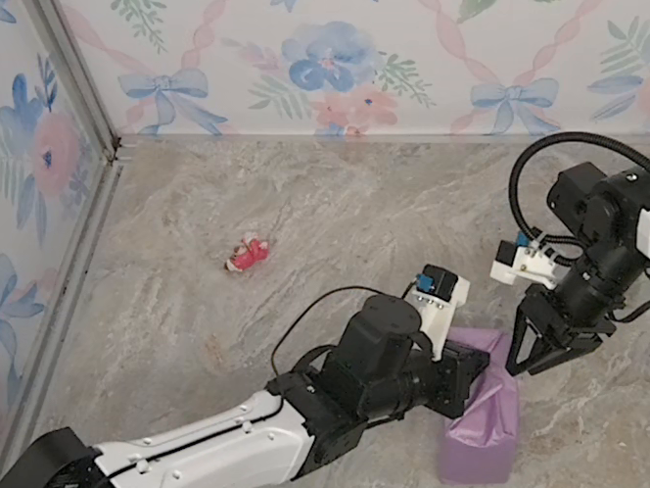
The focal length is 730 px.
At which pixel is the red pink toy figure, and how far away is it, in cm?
(249, 251), 106.2 cm
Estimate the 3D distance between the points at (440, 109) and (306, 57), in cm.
24.0
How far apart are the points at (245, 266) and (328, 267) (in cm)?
12.1
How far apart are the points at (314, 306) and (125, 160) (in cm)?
66.9
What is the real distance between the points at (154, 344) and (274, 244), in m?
0.225
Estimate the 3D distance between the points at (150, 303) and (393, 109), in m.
0.501
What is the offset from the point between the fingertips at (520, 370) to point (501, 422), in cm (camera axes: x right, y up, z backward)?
-2.5, -4.8, 3.6
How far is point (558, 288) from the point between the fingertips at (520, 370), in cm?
11.1
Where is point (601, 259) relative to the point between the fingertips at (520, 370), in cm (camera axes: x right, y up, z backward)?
6.9, 12.9, 8.4
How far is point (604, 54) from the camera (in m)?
1.163
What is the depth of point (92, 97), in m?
1.199
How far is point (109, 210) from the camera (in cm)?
117.6
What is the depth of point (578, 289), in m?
0.744
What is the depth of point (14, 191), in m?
1.007
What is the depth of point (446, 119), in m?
1.268
